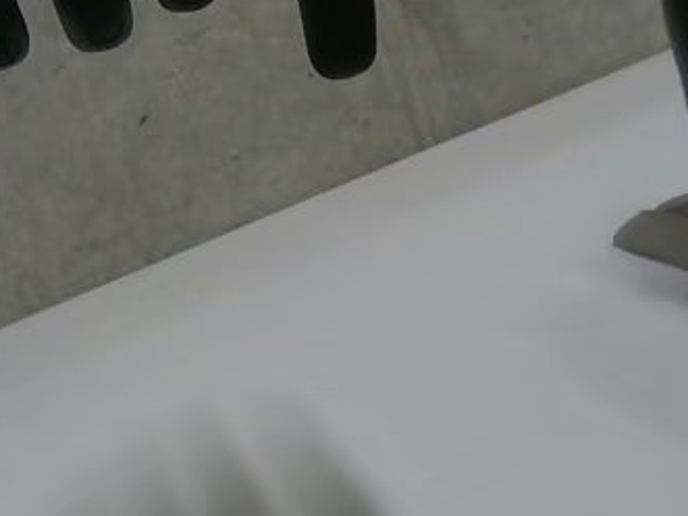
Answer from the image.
Input: what depth is point (50, 136) at
Roughly is fine.
Output: Looking through the camera, point (50, 136) is about 57 centimeters away.
Input: Tell me the distance from the camera to point (441, 94). Roughly is fine.
Output: The estimated depth of point (441, 94) from the camera is 67 centimeters.
Input: i need the depth for point (304, 59)
Roughly is fine.
Output: In this image, the depth of point (304, 59) is roughly 62 centimeters.
Input: Could you estimate how far point (294, 127) is from the camera? Roughly is fine.
Output: From where the picture was taken, point (294, 127) is about 63 centimeters away.
Input: Where along the depth axis is point (30, 498), counting from the camera? Roughly is fine.
Output: Point (30, 498) is at a depth of 36 centimeters.
